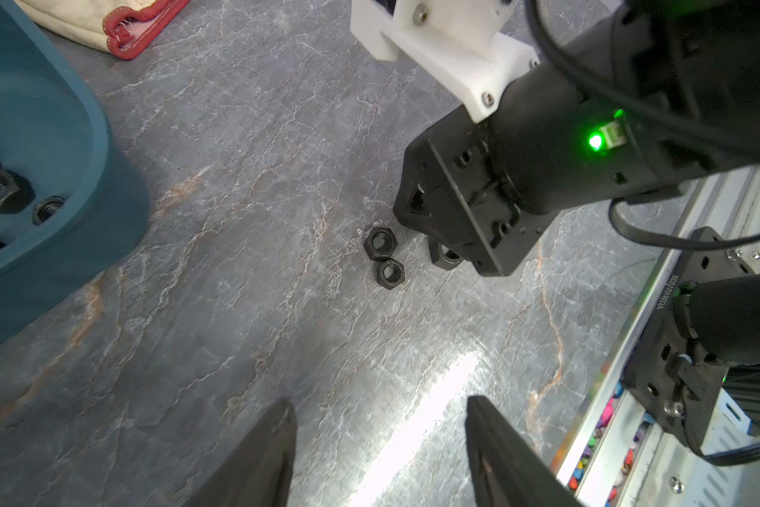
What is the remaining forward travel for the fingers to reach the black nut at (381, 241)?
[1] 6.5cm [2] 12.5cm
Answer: 2
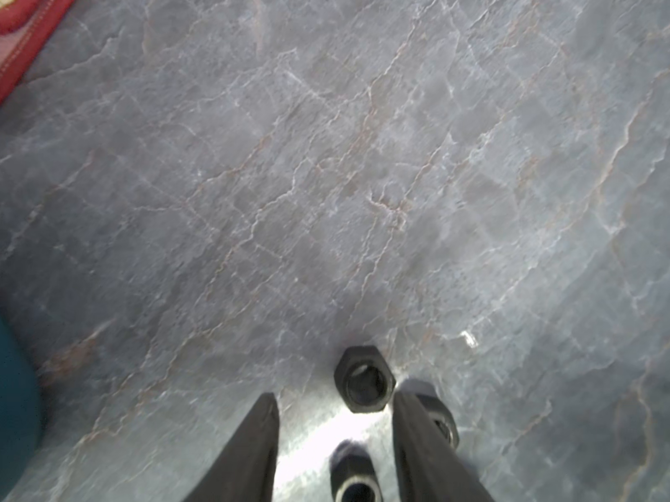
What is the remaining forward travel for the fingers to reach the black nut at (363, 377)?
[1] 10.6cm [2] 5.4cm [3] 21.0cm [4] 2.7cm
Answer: 4
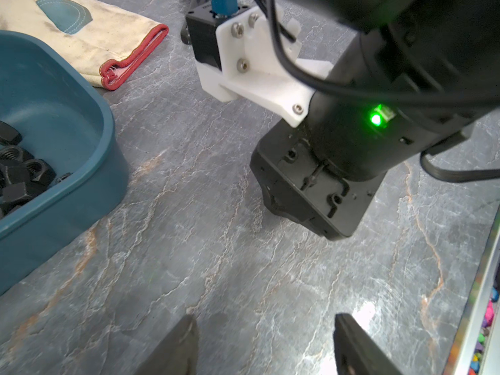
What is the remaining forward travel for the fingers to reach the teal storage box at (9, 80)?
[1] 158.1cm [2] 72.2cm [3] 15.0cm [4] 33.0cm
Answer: 3
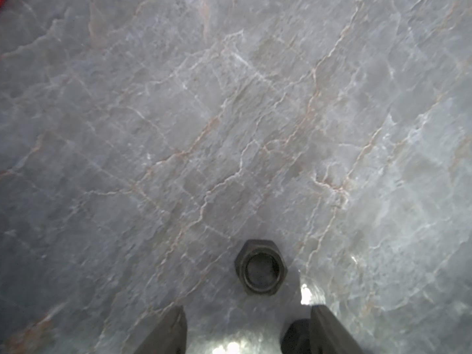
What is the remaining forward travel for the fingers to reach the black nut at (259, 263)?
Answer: 1.7cm
